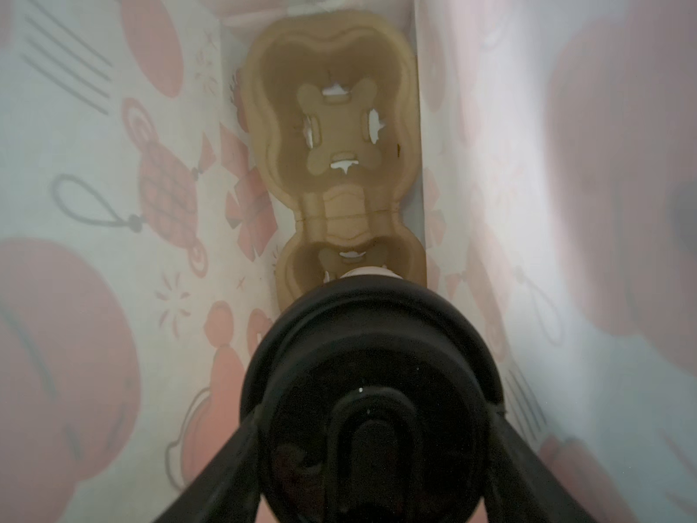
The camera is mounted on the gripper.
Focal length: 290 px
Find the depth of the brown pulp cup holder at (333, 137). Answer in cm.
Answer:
I'd estimate 20.1 cm.
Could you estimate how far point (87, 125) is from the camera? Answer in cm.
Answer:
Somewhere near 7.9 cm.
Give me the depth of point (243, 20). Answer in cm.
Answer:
Approximately 15.5 cm.
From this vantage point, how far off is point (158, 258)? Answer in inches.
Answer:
Close to 4.0 in.
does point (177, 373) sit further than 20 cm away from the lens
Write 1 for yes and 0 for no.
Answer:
0
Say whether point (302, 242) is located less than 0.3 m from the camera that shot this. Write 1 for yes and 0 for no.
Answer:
1
